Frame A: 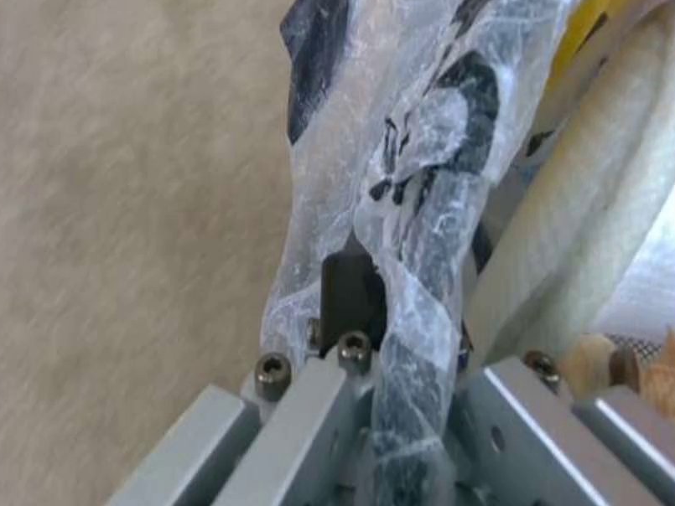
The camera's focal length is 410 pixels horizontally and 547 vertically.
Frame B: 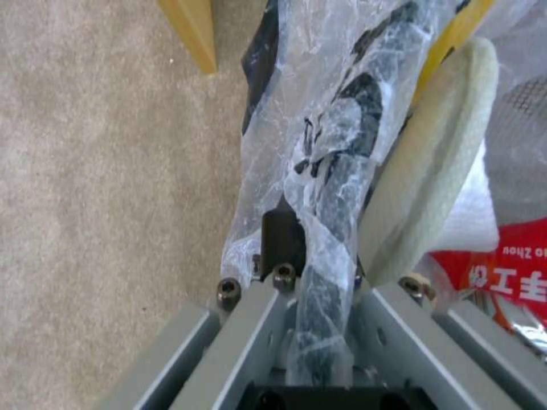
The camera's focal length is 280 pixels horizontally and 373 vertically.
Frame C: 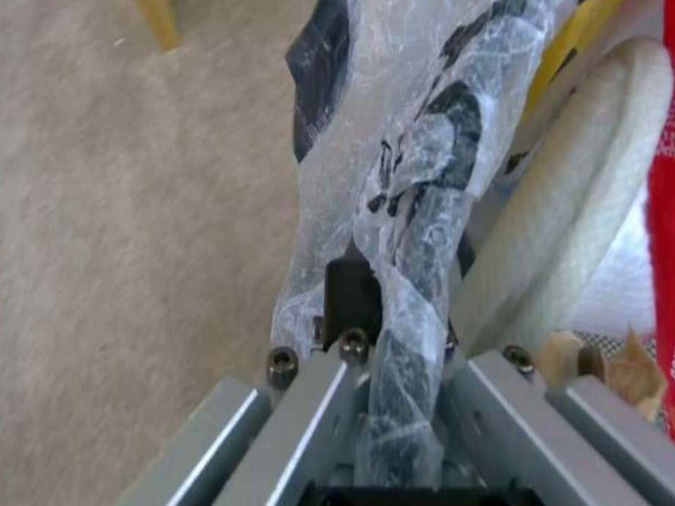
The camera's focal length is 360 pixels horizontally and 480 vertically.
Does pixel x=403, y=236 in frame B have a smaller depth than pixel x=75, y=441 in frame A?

yes

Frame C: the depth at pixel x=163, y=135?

478 mm

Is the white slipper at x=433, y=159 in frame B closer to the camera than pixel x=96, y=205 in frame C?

yes

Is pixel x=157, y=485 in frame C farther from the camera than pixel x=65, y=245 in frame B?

no

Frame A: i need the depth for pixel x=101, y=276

487 mm

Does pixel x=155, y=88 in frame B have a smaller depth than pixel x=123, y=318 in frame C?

no

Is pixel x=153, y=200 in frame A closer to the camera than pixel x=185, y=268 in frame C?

no

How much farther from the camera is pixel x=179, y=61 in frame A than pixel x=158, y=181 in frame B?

84 mm

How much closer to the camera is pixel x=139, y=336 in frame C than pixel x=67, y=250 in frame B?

73 mm

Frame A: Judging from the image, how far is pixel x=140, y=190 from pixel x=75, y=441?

227 mm

